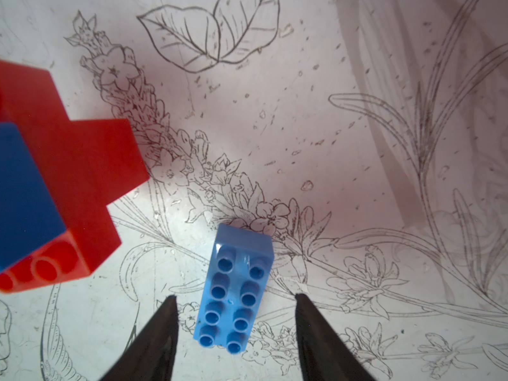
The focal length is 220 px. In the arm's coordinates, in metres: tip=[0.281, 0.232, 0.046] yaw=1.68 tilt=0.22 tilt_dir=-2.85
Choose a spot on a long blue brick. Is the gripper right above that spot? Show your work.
Long blue brick: at (235, 293)
Going straight down, the gripper lands at: (239, 281)
Error right in the image ≈ -0.002 m
Error up in the image ≈ -0.008 m
Image right, in the arm's axes = (cos(yaw), sin(yaw)) = (cos(1.68), sin(1.68)) = (-0.109, 0.994)
Image up, in the arm's axes = (-sin(yaw), cos(yaw)) = (-0.994, -0.109)
Move = error right × image right + error up × image up = -0.002 × (-0.109, 0.994) + (-0.008) × (-0.994, -0.109) = (0.008, -0.001) m
New position = tip + move = (0.281, 0.232) + (0.008, -0.001) = (0.289, 0.231) m
Length of the move = √(0.008² + (-0.001)²) = 0.008 m
Lined up (within 0.02 m)? 0.008 < 0.02, so yes
